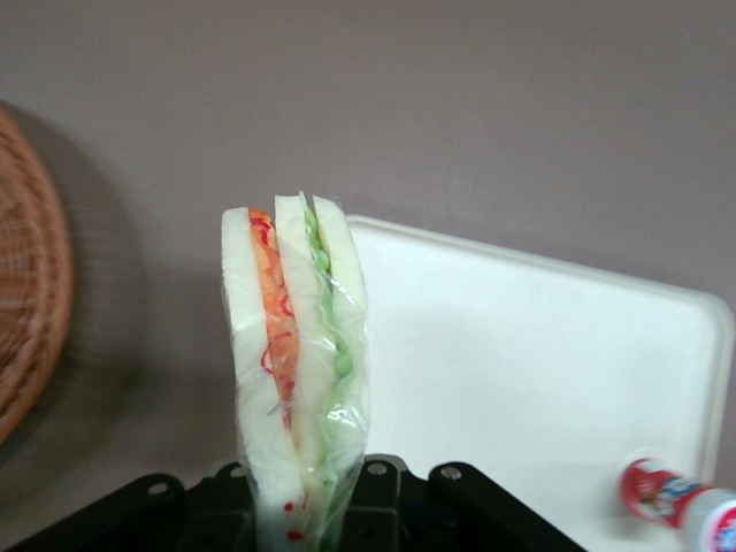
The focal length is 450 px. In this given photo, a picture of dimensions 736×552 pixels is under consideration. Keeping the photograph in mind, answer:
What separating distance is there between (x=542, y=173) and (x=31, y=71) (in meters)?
0.397

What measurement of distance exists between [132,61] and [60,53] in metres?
0.047

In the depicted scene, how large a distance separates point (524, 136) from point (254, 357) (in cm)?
33.4

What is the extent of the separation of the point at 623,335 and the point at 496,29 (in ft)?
0.944

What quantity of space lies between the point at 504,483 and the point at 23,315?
0.380 meters

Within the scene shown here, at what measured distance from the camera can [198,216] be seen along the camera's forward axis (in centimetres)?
33.2

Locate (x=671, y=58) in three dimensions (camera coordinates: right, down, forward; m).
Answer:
(0.276, -0.206, 0.408)

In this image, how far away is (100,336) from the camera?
0.318m

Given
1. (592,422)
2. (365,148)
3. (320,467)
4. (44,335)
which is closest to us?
(320,467)

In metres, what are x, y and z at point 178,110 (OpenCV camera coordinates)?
(-0.144, -0.128, 0.331)

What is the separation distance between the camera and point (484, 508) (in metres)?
0.097

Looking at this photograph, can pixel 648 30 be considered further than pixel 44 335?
Yes

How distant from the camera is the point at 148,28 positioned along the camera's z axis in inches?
12.95

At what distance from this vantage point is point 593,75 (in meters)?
0.394

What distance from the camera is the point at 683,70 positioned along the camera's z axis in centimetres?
41.0

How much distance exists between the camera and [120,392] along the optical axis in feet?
1.049

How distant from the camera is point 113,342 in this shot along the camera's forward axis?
319 mm

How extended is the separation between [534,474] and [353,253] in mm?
310

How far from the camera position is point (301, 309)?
0.139 m

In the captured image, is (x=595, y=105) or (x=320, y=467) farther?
(x=595, y=105)

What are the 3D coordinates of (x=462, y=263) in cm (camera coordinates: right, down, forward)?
(7.5, -1.5, 36.7)

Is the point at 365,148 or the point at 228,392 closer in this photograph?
the point at 228,392

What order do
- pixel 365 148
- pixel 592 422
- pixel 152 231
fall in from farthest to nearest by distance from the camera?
pixel 592 422 > pixel 365 148 > pixel 152 231
